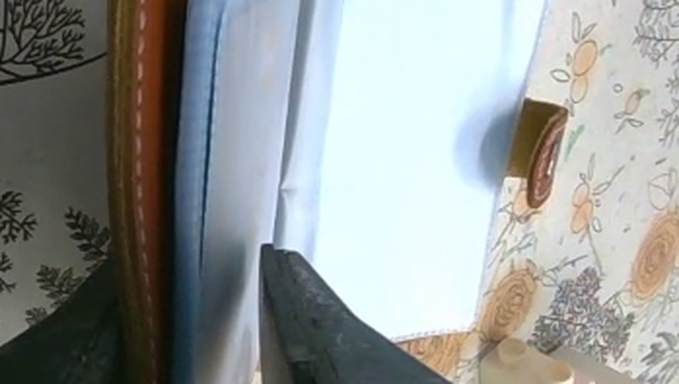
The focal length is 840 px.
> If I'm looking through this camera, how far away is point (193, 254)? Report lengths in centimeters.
about 10.8 cm
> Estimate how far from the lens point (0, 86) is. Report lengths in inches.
about 5.2 in
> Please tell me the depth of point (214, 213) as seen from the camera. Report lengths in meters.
about 0.114 m
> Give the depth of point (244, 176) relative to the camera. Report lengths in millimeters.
about 131 mm
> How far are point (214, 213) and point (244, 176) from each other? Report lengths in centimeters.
about 1.8 cm
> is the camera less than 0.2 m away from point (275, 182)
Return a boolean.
true
